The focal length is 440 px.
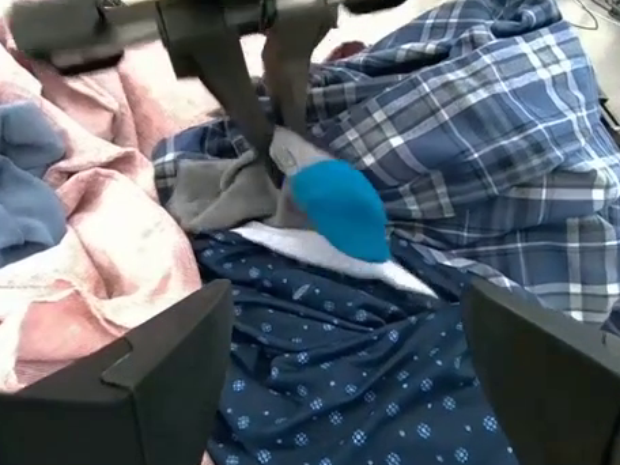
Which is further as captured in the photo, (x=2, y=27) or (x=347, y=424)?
(x=2, y=27)

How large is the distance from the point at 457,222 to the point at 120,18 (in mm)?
188

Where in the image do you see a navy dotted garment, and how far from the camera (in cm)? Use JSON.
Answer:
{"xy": [348, 352], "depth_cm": 18.8}

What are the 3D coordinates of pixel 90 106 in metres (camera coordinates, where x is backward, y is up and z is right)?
(-0.316, 0.091, -0.159)

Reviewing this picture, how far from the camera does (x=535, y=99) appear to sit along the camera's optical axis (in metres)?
0.223

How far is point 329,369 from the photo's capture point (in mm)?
183

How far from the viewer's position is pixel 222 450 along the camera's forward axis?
183 mm

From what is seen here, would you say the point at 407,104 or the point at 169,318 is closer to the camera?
the point at 169,318

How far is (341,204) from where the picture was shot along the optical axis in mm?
199

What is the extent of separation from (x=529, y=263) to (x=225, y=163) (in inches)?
7.05

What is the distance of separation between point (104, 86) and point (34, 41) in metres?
0.178

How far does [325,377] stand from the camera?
0.593 feet

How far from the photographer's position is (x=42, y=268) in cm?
21.7

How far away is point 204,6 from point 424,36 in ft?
0.486

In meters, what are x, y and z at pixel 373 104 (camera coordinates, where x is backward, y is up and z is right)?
(-0.238, 0.069, 0.034)

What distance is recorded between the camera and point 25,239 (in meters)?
0.227

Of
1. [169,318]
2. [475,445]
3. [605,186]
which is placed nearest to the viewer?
[169,318]

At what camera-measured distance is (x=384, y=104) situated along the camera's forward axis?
0.236 metres
